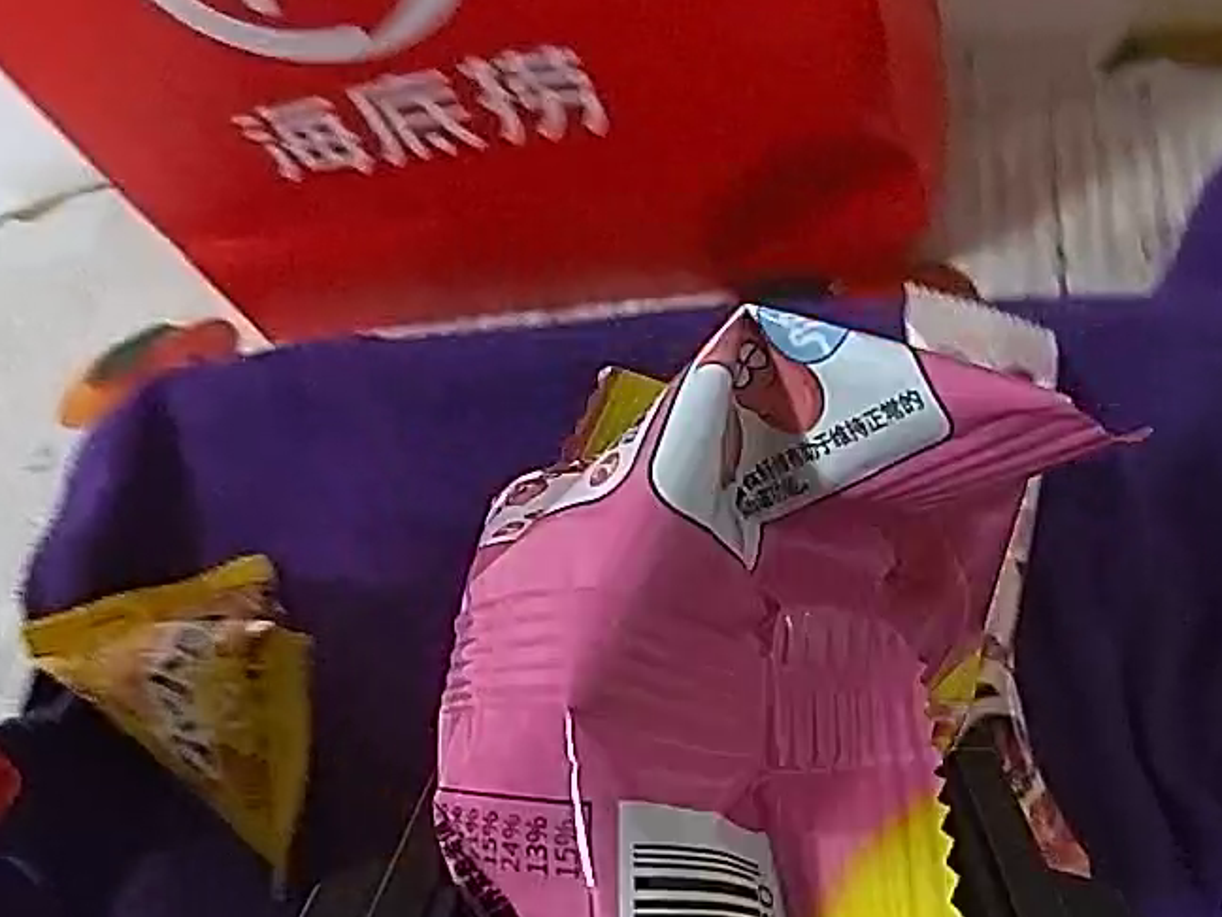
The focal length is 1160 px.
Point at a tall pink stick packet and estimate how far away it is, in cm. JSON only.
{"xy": [723, 623], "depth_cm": 9.7}
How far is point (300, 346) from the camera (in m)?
0.302
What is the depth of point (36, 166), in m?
0.458
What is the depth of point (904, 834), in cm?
9.3
